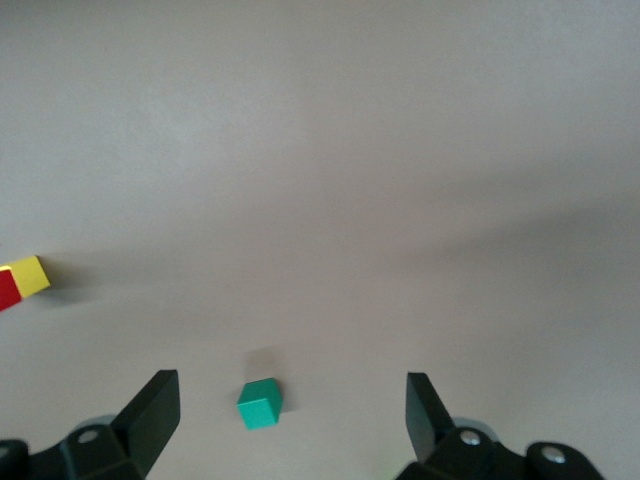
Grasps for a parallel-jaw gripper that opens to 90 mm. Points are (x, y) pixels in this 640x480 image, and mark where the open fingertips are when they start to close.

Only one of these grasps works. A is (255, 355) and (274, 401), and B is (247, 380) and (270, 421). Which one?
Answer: B

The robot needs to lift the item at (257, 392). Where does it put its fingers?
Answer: [[245, 379], [285, 417]]

